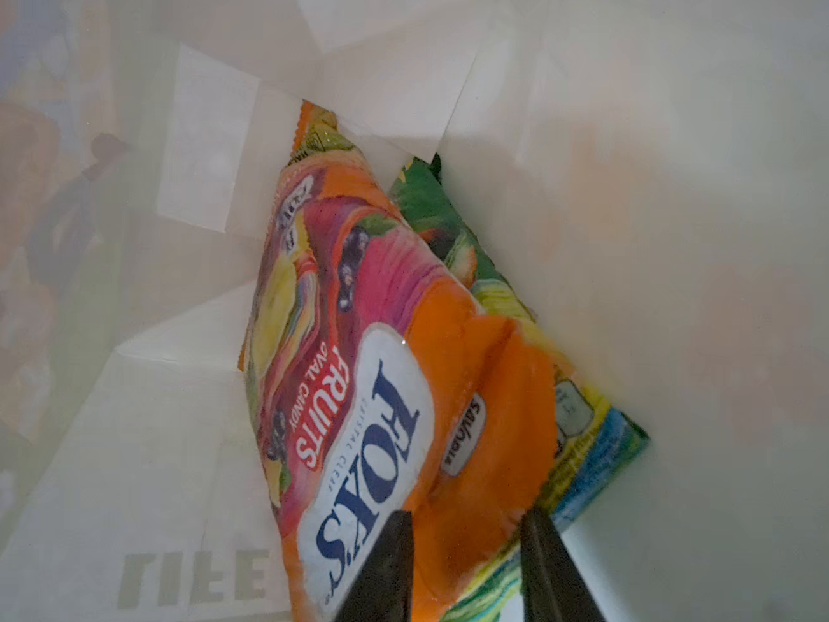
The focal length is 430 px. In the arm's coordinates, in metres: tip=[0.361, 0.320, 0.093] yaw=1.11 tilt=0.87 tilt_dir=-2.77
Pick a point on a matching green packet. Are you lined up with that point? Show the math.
Matching green packet: pixel (603, 440)
Going straight down, the gripper lands at: (461, 533)
Gap right in the image ≈ 0.011 m
Gap up in the image ≈ 0.010 m
Image right, in the arm's axes = (cos(yaw), sin(yaw)) = (cos(1.11), sin(1.11)) = (0.445, 0.896)
Image up, in the arm's axes = (-sin(yaw), cos(yaw)) = (-0.896, 0.445)
Move = gap right × image right + gap up × image up = 0.011 × (0.445, 0.896) + 0.010 × (-0.896, 0.445) = (-0.004, 0.014) m
New position = tip + move = (0.361, 0.320) + (-0.004, 0.014) = (0.357, 0.334) m
Length of the move = √((-0.004)² + 0.014²) = 0.015 m
Lined up (within 0.02 m)? 0.015 < 0.02, so yes
